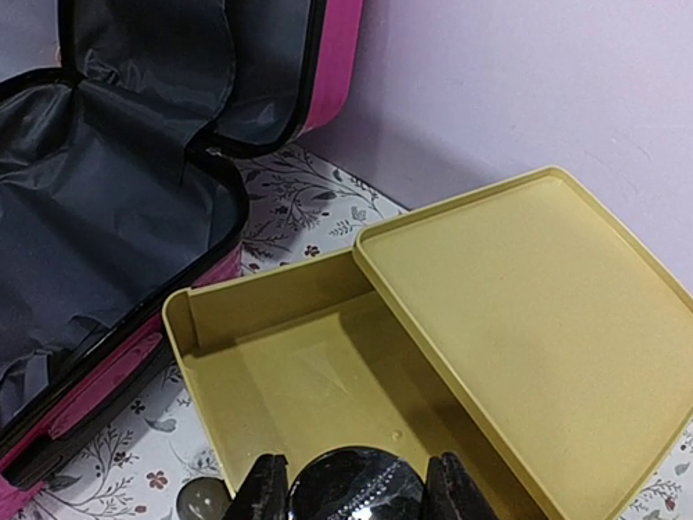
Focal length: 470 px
**Do you think the surface at (280,104) or the surface at (607,17) is closer to the camera? Answer in JSON.**
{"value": "surface at (607,17)"}

**Estimate the true distance between the surface at (607,17) and the surface at (280,104). [millimetres] Answer in JSON.**
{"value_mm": 340}

**Farther one, the surface at (218,278) or the surface at (223,136)? Answer in JSON.**
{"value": "surface at (223,136)"}

**What's the camera depth reading for the surface at (143,260)? [millimetres] Answer in JSON.**
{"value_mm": 465}

**How far does the surface at (165,83) lie from the point of view of this shot? [millimetres] Answer in JSON.**
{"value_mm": 523}

**Depth of the surface at (122,463) from the viewer? [millimetres] Answer in JSON.**
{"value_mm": 340}

**The surface at (122,463) to the surface at (223,136), how far? [millimetres] Answer in JSON.**
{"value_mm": 319}

